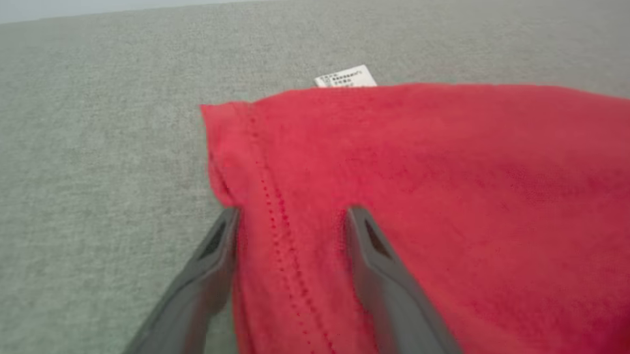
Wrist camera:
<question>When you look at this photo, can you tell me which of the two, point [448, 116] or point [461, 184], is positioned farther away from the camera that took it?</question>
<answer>point [448, 116]</answer>
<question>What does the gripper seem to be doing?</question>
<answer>It seems to be about to grip the edge of a piece of cloth, perhaps to move or fold it.</answer>
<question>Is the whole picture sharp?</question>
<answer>No, the picture looks rather soft, and the gripper fingers are blurred.</answer>
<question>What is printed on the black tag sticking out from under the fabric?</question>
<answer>The tag is white, with small dark print.</answer>
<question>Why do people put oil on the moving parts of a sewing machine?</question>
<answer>Oil reduces friction and wear so the parts move smoothly.</answer>
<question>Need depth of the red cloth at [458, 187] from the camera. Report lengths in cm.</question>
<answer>approx. 11.7 centimetres</answer>
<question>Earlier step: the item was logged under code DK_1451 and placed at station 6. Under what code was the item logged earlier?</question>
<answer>The item was logged under code DK_1451.</answer>
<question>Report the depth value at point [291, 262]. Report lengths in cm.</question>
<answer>approx. 9.0 centimetres</answer>
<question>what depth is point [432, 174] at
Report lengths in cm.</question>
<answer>approx. 11.9 centimetres</answer>
